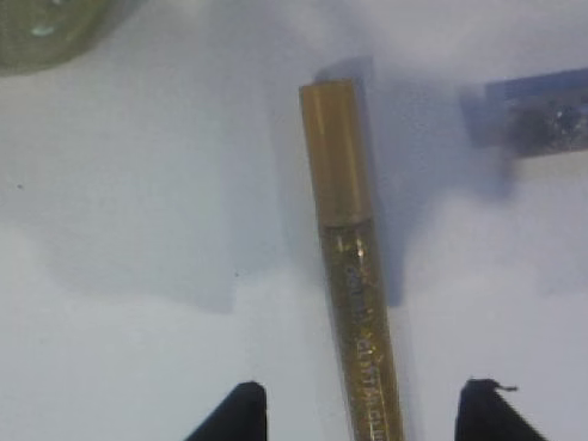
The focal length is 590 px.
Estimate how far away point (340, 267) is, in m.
0.15
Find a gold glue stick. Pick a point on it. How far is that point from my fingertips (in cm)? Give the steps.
Where the fingertips would meet: pixel (362, 421), depth ≈ 12.0 cm
Gold glue stick: pixel (357, 311), depth ≈ 15.0 cm
Ahead = object depth - fingertip depth = 15.0 - 12.0 = 3.0 cm
Right of the fingertips ≈ -0.1 cm
Down from the fingertips ≈ -2.0 cm
Distance = √(ahead² + right² + down²) = √(3.0² + (-0.1)² + (-2.0)²) = 3.6 cm
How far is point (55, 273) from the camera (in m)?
0.15
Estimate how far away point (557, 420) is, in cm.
17.7
